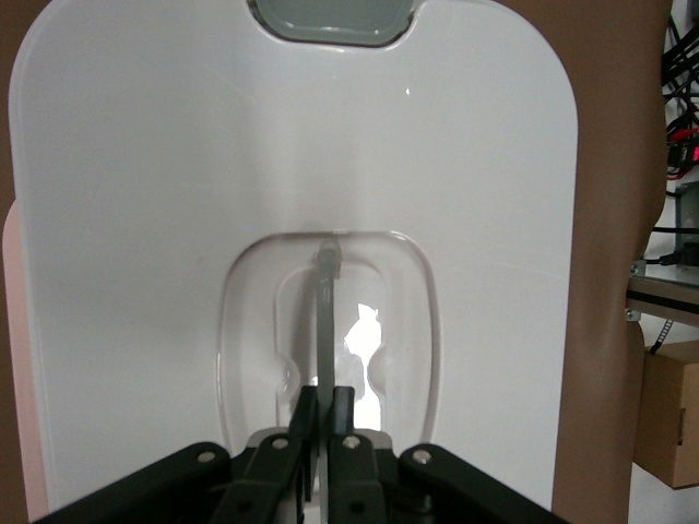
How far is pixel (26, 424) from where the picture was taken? 0.177m.
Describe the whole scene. A large white board with rounded corners lies on a brown surface, with a clear plastic piece on top of it and a pink edge showing at its left. Black gripper parts reach in from the bottom, holding a thin greyish, translucent strip upright over the clear piece. At the right side there are dark cables, a metal bar and a brown cardboard box.
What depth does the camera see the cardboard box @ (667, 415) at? 0.555m.
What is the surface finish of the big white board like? Smooth and slightly glossy
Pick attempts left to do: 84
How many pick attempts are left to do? There are 84 pick attempts left to do.
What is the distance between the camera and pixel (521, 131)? 0.191m.
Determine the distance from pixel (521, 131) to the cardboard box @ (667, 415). 0.561m.
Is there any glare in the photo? Yes, there is a bright white reflection on the clear plastic piece.
